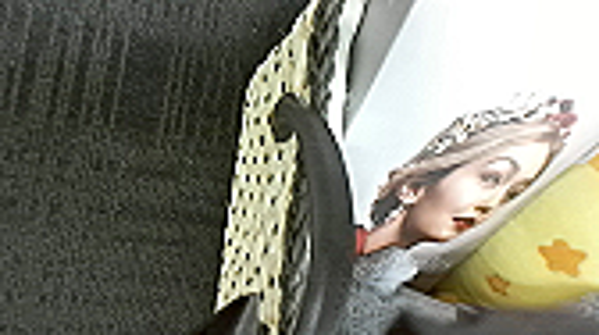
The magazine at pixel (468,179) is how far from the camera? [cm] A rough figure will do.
20 centimetres
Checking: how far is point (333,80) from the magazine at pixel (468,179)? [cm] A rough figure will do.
11 centimetres
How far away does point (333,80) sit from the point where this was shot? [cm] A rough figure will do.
16 centimetres
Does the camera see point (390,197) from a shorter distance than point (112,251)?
yes
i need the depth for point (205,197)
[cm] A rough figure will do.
30 centimetres
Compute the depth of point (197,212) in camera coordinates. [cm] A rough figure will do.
30 centimetres
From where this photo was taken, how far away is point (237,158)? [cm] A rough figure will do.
31 centimetres
